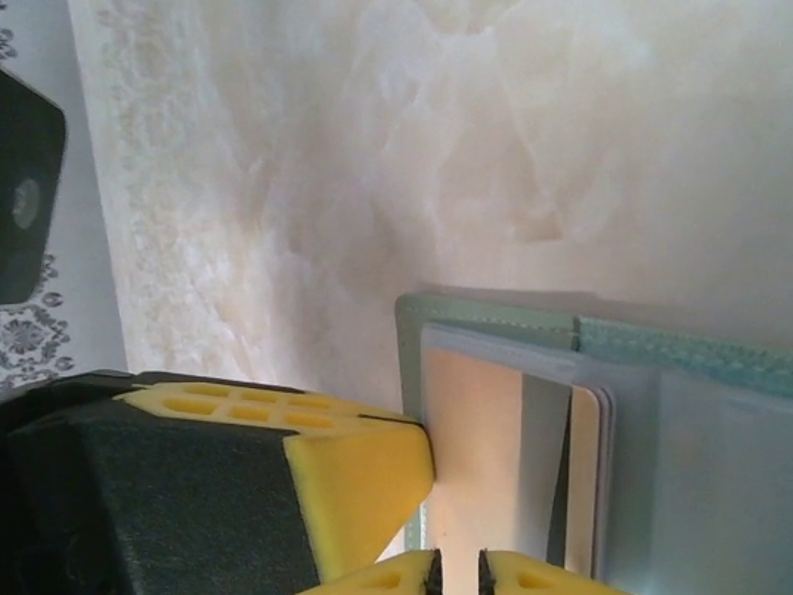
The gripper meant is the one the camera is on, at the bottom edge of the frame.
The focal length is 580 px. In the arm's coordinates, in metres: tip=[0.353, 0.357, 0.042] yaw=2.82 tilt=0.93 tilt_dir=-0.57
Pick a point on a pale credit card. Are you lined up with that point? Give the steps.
Pale credit card: pixel (482, 427)
Spot straight below the gripper: (569, 526)
Offset right in the image ~ -0.024 m
Offset up in the image ~ 0.013 m
Image right, in the arm's axes = (cos(yaw), sin(yaw)) = (cos(2.82), sin(2.82)) = (-0.949, 0.316)
Image up, in the arm's axes = (-sin(yaw), cos(yaw)) = (-0.316, -0.949)
Move = offset right * image right + offset up * image up = -0.024 * (-0.949, 0.316) + 0.013 * (-0.316, -0.949) = (0.019, -0.020) m
Goal = tip + move = (0.353, 0.357) + (0.019, -0.020) = (0.372, 0.337) m
Length of the move = sqrt(0.019**2 + (-0.020)**2) = 0.028 m
Lined up (within 0.02 m)? 0.028 >= 0.02, so no
